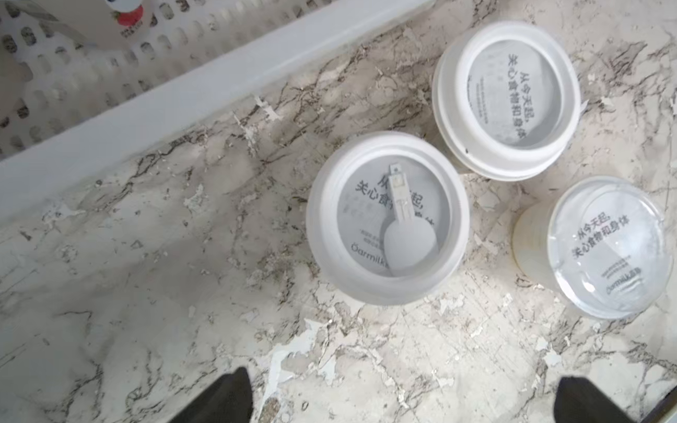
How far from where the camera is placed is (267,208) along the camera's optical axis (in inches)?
8.55

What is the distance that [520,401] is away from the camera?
0.699ft

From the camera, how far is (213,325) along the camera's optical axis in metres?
0.213

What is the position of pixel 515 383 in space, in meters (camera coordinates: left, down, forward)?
(-0.114, 0.103, 0.213)

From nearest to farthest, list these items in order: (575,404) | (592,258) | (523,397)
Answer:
(575,404)
(592,258)
(523,397)

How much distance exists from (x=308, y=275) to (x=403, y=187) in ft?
0.316

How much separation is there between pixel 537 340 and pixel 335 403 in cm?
13.3

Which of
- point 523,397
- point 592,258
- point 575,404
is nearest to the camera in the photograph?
point 575,404

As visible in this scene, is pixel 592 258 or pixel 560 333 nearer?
pixel 592 258

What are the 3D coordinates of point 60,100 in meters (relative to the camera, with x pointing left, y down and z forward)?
(0.144, -0.056, 0.214)

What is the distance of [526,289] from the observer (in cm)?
21.7

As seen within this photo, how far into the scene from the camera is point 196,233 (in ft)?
0.707

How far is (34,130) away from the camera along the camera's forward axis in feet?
0.698

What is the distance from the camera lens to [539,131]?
0.147 meters

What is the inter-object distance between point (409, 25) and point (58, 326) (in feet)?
0.834

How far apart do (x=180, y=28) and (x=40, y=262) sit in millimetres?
137

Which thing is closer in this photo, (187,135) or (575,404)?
(575,404)

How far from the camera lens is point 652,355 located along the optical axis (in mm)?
216

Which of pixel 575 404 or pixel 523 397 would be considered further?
pixel 523 397

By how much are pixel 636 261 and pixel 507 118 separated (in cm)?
10.1

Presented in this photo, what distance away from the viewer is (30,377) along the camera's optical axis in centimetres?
21.0

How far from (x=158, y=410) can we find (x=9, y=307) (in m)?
0.087

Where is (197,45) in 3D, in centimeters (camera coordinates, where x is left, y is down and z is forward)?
(7.9, -9.0, 21.7)
